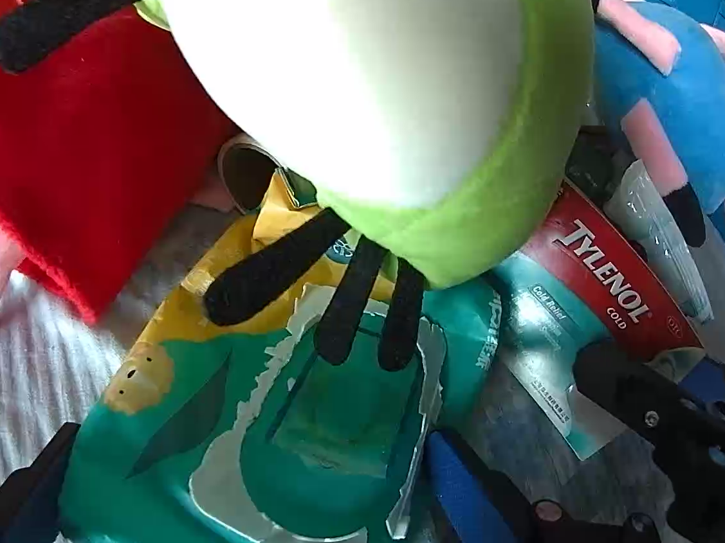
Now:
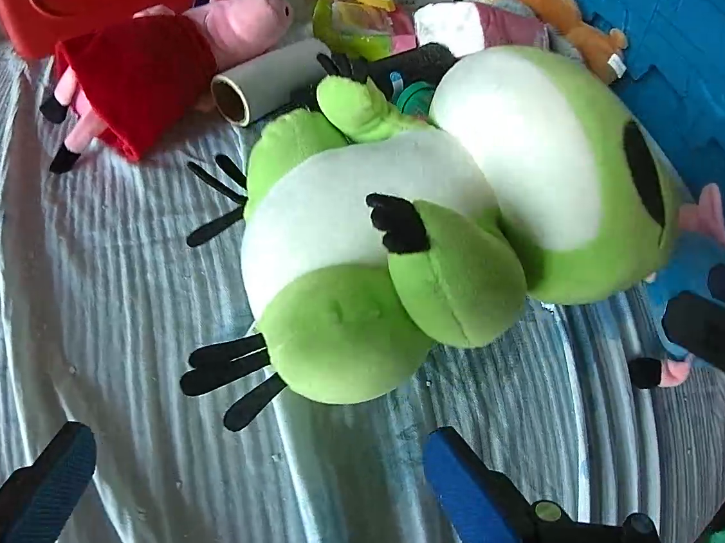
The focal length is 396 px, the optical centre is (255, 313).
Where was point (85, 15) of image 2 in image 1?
hidden
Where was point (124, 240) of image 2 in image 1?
hidden
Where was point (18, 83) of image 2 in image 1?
out of view
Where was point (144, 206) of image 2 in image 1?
hidden
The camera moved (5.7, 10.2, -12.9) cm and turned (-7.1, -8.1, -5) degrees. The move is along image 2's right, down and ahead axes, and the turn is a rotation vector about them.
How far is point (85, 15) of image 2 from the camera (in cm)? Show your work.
In image 1: hidden, so can't triangulate
Depth ≈ 32.9 cm
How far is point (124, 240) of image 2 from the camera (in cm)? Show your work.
In image 1: hidden, so can't triangulate
Depth ≈ 25.1 cm
